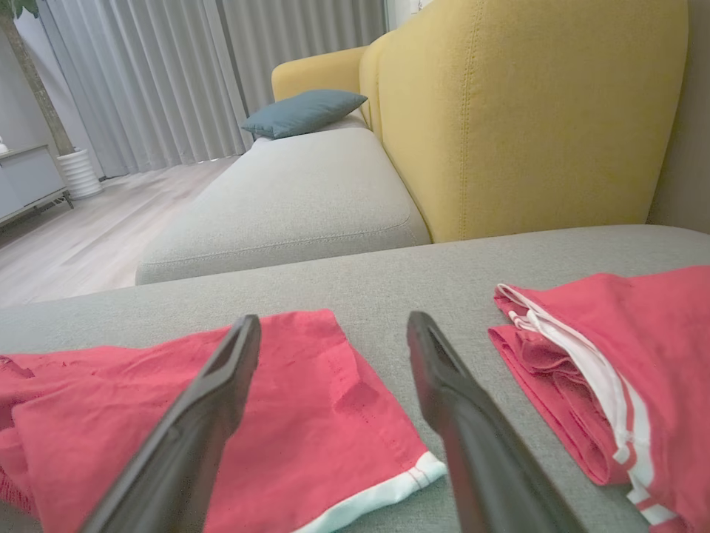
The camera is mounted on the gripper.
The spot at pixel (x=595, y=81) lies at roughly 0.48 m from the camera.
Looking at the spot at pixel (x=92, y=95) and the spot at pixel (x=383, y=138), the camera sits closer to the spot at pixel (x=383, y=138).
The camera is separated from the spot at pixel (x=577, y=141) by 0.52 m.
